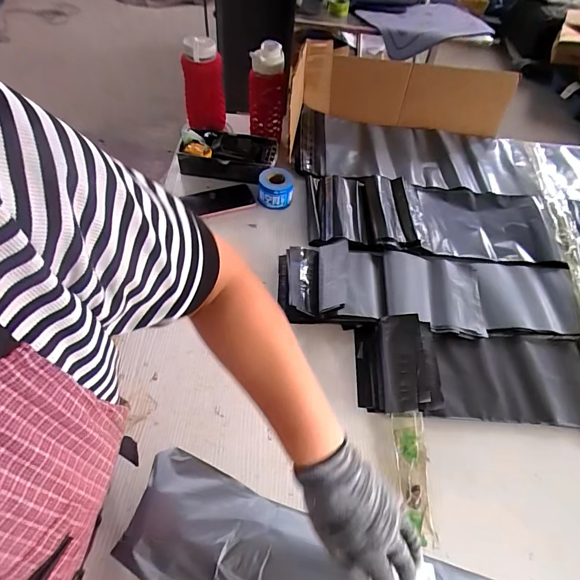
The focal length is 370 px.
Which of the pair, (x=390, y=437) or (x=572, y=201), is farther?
(x=572, y=201)

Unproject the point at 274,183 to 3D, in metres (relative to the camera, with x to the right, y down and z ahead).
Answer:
(-0.034, -0.233, 0.811)

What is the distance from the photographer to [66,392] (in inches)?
9.56

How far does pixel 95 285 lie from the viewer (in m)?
0.253

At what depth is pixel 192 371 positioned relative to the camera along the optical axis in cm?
60.1

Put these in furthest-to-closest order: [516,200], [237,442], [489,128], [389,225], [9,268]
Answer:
1. [489,128]
2. [516,200]
3. [389,225]
4. [237,442]
5. [9,268]

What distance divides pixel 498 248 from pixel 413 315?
327mm

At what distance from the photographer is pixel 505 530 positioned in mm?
512

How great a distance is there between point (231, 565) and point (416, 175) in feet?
3.048

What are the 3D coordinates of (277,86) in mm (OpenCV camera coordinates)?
(-29, -469, 855)

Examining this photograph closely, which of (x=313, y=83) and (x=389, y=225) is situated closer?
(x=389, y=225)

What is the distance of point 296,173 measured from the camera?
2.956 ft

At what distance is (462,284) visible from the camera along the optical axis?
72.6 centimetres

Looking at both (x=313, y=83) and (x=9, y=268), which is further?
(x=313, y=83)

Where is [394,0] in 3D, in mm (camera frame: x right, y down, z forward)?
(479, -1330, 1702)

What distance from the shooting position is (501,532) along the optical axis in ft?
1.678

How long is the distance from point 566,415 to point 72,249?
0.723m

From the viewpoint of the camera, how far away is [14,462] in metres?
0.222

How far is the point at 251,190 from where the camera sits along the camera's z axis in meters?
0.876

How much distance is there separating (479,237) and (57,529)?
0.848 m

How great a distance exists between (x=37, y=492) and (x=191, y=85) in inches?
38.06

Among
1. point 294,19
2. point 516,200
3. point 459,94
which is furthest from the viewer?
point 294,19

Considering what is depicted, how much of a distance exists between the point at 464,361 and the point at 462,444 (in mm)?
139
